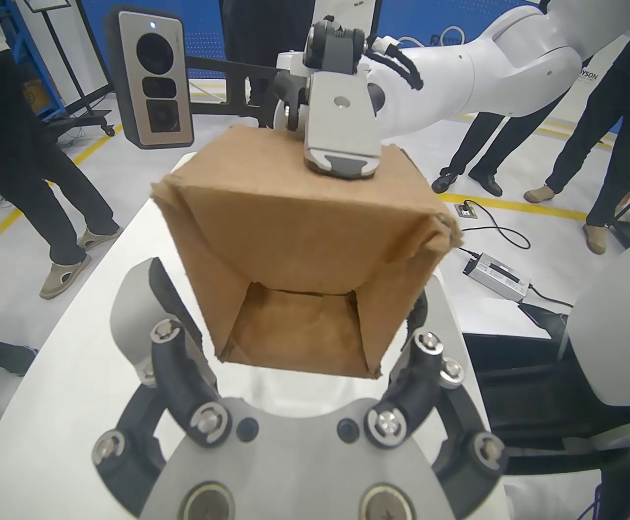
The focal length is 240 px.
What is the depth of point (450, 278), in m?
1.17
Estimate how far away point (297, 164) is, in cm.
6.7
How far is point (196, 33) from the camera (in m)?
2.19
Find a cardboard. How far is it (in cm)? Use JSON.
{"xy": [307, 271], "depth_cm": 7.2}
